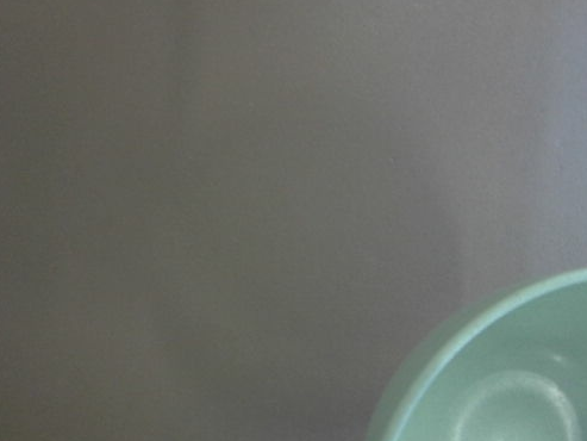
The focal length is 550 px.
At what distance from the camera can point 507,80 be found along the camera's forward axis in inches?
10.61

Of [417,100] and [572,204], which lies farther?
[572,204]

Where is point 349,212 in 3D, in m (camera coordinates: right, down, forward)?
(0.026, -0.004, 0.252)

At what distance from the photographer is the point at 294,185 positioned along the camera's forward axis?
246mm

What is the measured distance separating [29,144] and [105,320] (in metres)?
0.076

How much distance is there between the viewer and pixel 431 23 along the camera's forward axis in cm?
26.0

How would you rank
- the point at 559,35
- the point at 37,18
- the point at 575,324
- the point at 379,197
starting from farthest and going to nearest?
the point at 559,35, the point at 379,197, the point at 37,18, the point at 575,324

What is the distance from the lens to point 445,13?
0.261 m

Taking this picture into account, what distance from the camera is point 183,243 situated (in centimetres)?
23.5

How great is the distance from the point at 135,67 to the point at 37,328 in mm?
111

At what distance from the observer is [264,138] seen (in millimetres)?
242

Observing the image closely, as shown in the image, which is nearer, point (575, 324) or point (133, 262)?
point (575, 324)

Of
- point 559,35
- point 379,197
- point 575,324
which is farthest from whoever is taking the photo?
point 559,35

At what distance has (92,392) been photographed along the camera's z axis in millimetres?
228

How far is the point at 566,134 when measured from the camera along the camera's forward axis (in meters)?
0.278

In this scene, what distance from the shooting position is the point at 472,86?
0.869ft

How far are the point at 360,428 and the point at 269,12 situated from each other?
0.191 metres

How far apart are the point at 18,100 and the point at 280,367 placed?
0.153m

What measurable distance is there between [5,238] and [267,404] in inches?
4.99

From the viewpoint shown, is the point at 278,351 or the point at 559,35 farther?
the point at 559,35

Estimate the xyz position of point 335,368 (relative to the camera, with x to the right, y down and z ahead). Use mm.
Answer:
(19, 67, 251)

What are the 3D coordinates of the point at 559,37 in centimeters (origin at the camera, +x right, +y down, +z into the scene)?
(13.6, -9.3, 27.6)

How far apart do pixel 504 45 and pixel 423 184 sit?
8.2 centimetres
